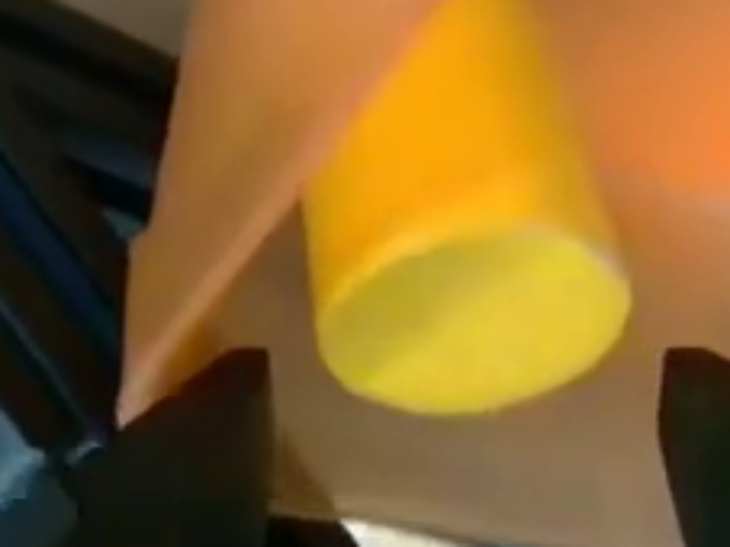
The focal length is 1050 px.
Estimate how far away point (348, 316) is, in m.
0.09
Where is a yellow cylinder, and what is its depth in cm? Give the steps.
Pixel: (458, 230)
Edges: (310, 247), (578, 147)
Size in the image = sqrt((578 - 310)^2 + (247 - 147)^2) = 286 px
Actual size ≈ 2.6 cm
Depth = focal length * actual size / size in the image = 1050 * 2.6 / 286 = 9.5 cm
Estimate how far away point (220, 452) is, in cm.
7.9
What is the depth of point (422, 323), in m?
0.10
